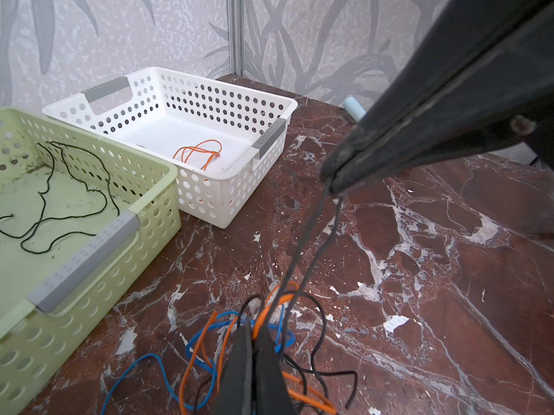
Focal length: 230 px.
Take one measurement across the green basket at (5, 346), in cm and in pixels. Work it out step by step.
Physical span ~ 26.5 cm
Edge pixels: (51, 119), (51, 376)
Span in pixels = 376 - 119 = 257 px
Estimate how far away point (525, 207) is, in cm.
33.0
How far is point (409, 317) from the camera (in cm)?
22.2
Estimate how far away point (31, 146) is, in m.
0.342
